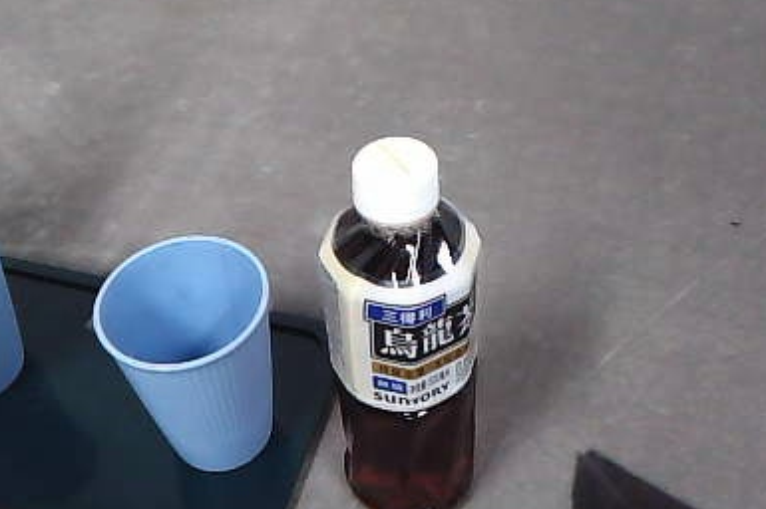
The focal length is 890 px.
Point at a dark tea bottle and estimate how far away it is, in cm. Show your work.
Location: (398, 253)
Endpoints: (327, 330), (470, 330)
Size in pixels = 470 - 327 = 143 px
True size ≈ 5.6 cm
Depth = focal length * true size / size in pixels = 890 * 5.6 / 143 = 34.9 cm
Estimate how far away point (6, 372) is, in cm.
52.3
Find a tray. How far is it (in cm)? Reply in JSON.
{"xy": [62, 452], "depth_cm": 49.4}
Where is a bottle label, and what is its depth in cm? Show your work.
Location: (402, 342)
Endpoints: (326, 317), (473, 315)
Size in pixels = sqrt((473 - 326)^2 + (317 - 315)^2) = 147 px
True size ≈ 5.7 cm
Depth = focal length * true size / size in pixels = 890 * 5.7 / 147 = 34.5 cm
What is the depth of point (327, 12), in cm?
76.2
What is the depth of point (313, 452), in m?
0.477
